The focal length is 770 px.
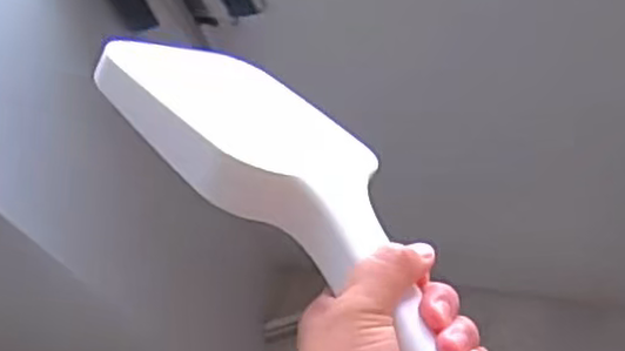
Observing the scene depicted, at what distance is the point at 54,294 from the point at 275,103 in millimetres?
1050

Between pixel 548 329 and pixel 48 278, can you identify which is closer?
pixel 548 329

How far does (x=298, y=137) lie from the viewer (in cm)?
38.3

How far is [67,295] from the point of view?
1.369m

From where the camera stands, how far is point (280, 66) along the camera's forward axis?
3.485ft

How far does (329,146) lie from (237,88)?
2.19 inches

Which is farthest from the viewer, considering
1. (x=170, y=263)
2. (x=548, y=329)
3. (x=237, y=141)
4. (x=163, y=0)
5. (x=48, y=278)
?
(x=170, y=263)

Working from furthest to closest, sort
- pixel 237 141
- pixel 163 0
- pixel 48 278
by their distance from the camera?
pixel 48 278
pixel 163 0
pixel 237 141

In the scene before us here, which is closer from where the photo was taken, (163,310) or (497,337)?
(497,337)

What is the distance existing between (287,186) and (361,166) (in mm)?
53

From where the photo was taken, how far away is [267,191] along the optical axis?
341mm

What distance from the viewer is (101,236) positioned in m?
1.388

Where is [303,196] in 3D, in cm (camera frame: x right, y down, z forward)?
(-0.2, 1.0, 34.2)

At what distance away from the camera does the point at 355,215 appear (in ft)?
1.157

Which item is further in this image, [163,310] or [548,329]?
[163,310]

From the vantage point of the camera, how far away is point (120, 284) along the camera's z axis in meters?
1.436

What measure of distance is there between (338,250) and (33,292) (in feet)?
3.563

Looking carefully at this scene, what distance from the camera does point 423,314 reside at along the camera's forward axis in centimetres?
32.6

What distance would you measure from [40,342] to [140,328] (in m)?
0.172

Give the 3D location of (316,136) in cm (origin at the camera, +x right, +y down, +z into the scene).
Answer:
(0.4, -1.9, 39.0)

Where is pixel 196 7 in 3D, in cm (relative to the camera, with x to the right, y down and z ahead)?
(-11.9, -18.2, 91.2)

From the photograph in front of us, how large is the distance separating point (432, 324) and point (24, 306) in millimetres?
1120

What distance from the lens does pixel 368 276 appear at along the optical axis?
1.035 feet
